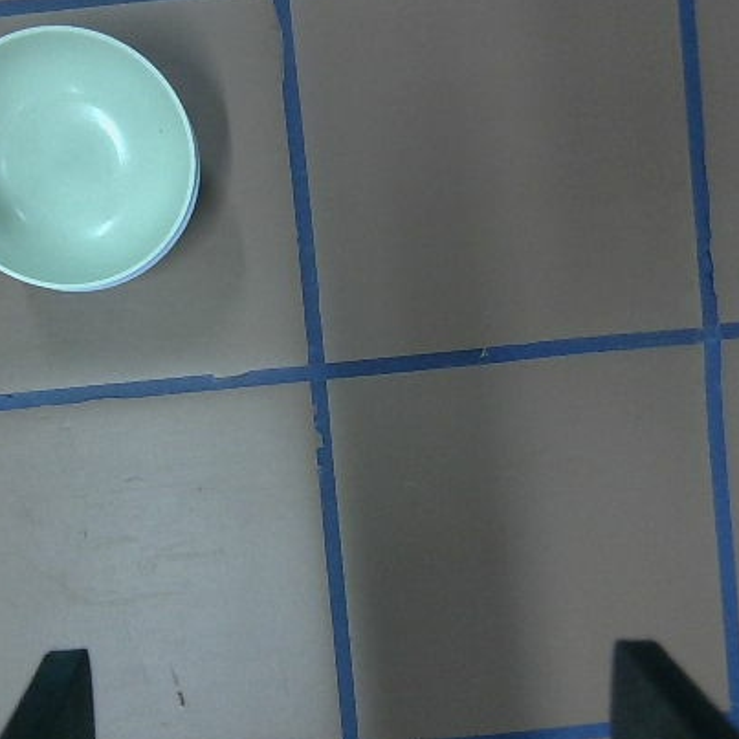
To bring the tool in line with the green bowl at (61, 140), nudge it left.
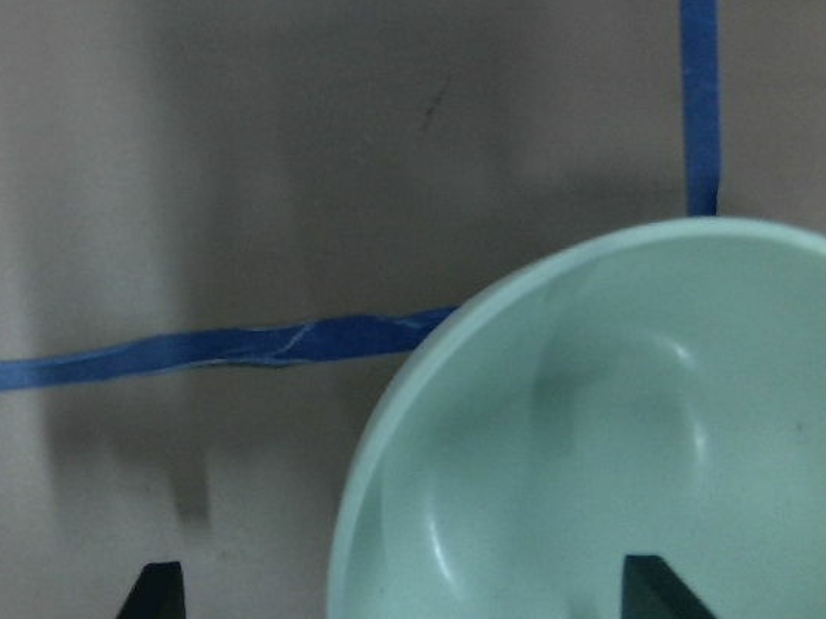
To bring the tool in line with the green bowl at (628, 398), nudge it right.
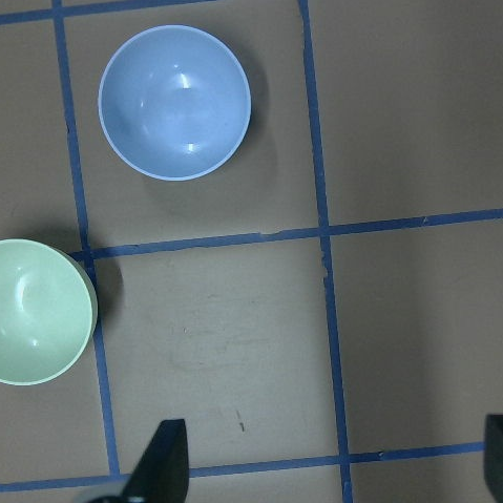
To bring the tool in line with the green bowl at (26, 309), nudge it left.
